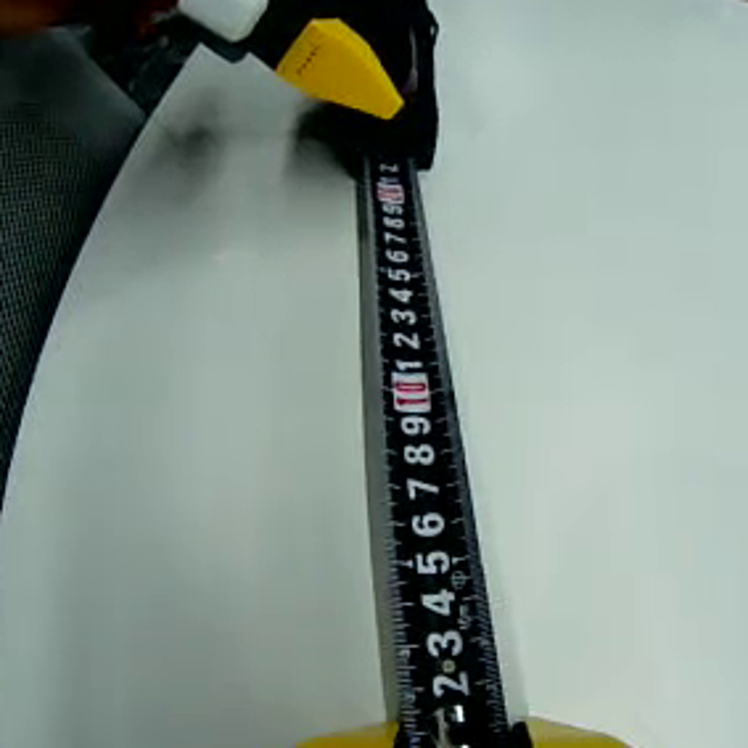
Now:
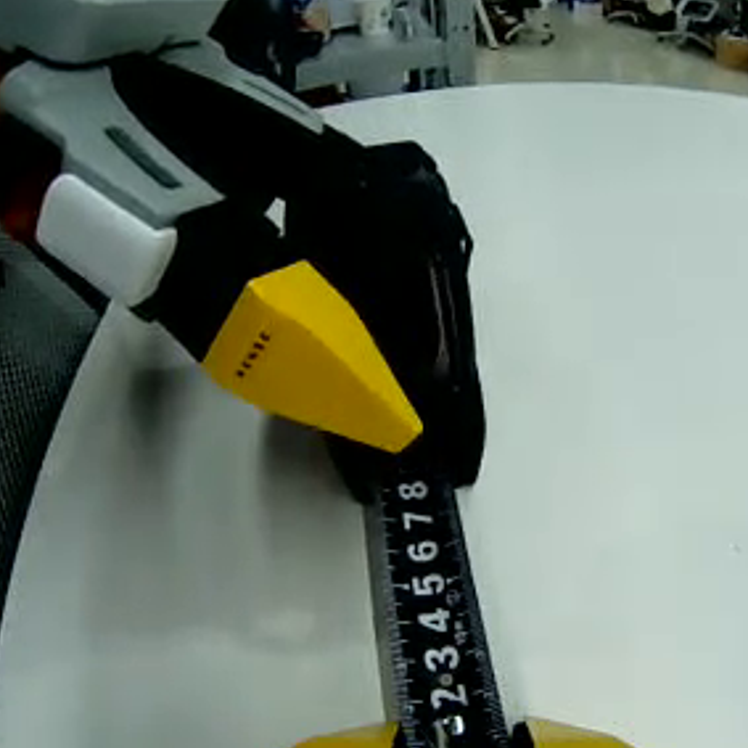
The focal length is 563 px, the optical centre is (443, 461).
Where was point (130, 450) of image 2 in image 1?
[182, 179]
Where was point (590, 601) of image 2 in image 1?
[511, 232]
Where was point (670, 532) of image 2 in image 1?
[572, 206]
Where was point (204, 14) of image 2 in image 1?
out of view
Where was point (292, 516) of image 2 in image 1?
[306, 196]
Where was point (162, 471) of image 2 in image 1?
[208, 186]
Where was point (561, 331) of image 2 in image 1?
[506, 108]
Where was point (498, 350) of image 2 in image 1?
[458, 116]
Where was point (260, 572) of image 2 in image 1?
[281, 224]
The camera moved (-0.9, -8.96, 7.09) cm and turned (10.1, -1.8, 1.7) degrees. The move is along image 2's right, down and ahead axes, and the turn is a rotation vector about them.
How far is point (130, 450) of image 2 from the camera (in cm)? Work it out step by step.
Same point in image 1: (182, 179)
Lens distortion: too large to triangulate
Depth ≈ 18.8 cm
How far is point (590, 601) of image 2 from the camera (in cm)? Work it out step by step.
Same point in image 1: (511, 232)
Lens distortion: too large to triangulate
Depth ≈ 14.4 cm
